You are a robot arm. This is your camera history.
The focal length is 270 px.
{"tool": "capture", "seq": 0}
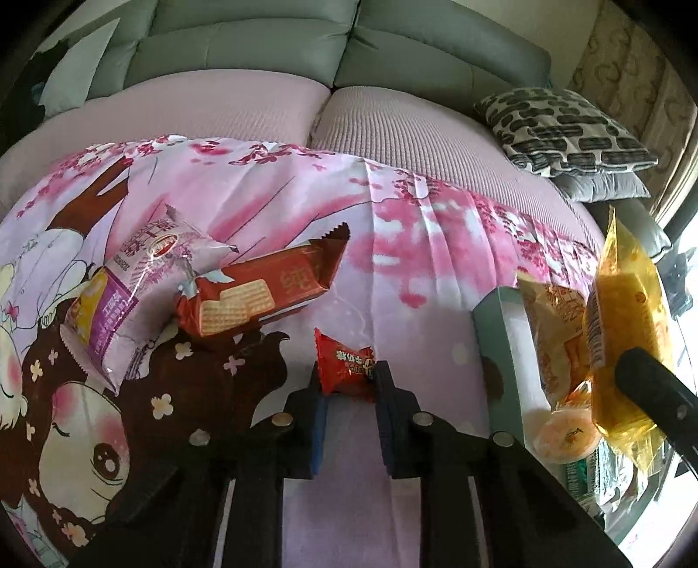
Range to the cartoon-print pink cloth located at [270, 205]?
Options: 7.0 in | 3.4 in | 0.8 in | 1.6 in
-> 7.0 in
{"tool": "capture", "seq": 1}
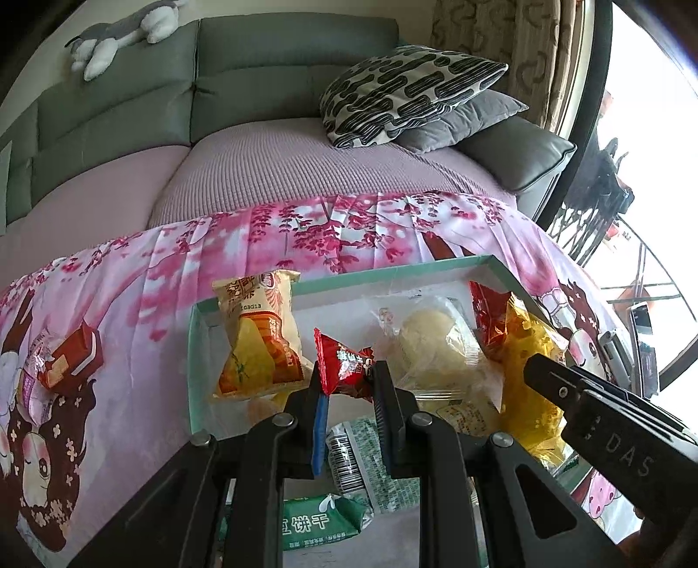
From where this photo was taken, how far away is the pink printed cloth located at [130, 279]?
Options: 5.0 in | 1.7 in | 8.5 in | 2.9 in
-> 8.5 in
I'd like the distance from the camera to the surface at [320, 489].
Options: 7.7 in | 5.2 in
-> 5.2 in
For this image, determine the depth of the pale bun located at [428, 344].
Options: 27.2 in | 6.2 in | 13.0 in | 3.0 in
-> 6.2 in
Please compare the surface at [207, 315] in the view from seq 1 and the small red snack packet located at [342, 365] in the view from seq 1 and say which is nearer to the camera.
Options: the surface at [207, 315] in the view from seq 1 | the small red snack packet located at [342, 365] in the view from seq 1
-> the small red snack packet located at [342, 365] in the view from seq 1
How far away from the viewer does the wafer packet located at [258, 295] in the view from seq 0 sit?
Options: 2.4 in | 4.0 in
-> 4.0 in
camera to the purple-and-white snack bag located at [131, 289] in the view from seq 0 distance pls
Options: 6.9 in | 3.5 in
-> 3.5 in
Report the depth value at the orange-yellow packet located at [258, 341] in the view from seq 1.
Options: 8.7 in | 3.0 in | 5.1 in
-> 5.1 in
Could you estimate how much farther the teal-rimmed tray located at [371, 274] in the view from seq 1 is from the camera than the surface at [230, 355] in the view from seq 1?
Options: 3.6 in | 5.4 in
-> 3.6 in
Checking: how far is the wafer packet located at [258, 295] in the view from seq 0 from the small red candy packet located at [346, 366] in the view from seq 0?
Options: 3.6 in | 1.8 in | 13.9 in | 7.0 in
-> 1.8 in
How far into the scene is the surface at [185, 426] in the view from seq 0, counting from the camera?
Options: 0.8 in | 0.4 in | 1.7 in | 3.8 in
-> 3.8 in
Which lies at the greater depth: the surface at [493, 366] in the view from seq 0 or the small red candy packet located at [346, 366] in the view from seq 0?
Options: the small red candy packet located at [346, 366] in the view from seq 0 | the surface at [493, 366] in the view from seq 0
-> the surface at [493, 366] in the view from seq 0
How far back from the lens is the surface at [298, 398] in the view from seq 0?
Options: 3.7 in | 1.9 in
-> 3.7 in
